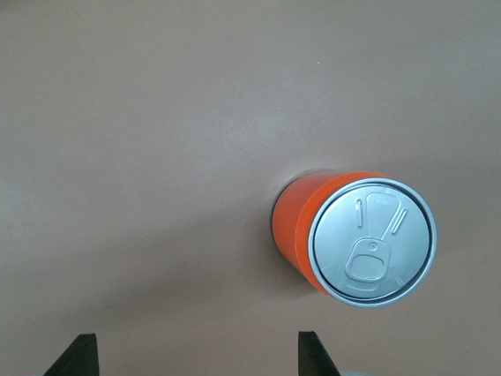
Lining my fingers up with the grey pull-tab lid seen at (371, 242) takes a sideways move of 20 cm to the right.
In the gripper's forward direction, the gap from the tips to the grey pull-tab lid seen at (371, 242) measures 26 cm.
